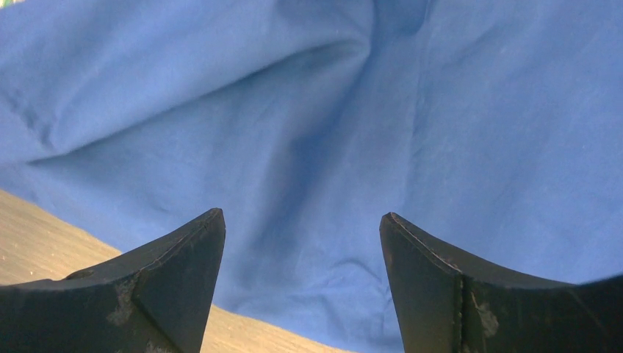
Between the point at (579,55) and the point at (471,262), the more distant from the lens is the point at (579,55).
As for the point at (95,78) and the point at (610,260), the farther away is the point at (610,260).
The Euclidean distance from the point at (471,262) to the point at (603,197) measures 9.1 inches.
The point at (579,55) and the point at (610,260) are 6.2 inches apart.
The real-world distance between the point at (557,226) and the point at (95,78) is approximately 13.3 inches.
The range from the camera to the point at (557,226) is 9.6 inches.
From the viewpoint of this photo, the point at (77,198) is 8.7 inches away.
